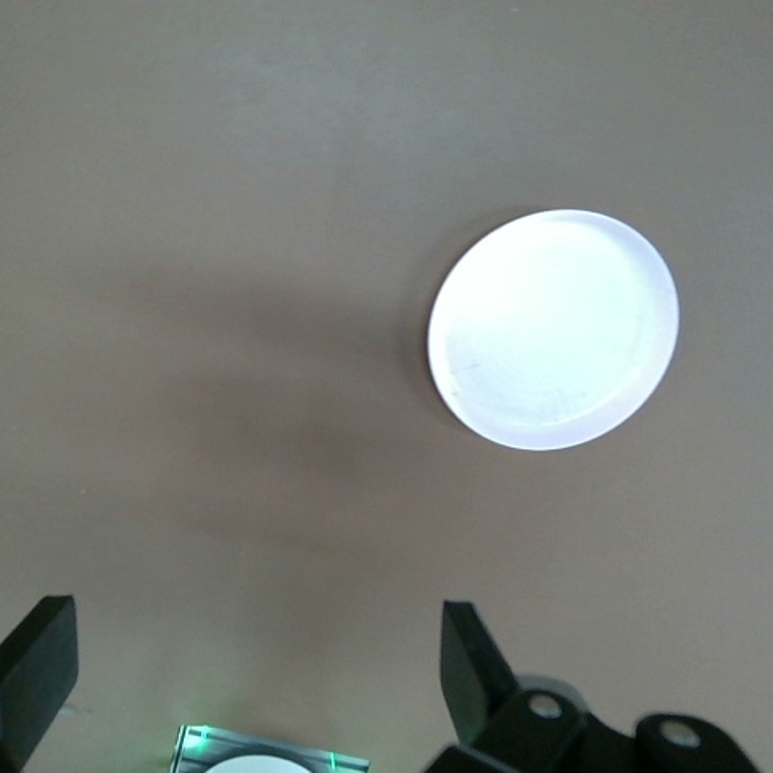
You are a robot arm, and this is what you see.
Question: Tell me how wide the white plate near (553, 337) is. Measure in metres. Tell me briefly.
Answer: About 0.19 m.

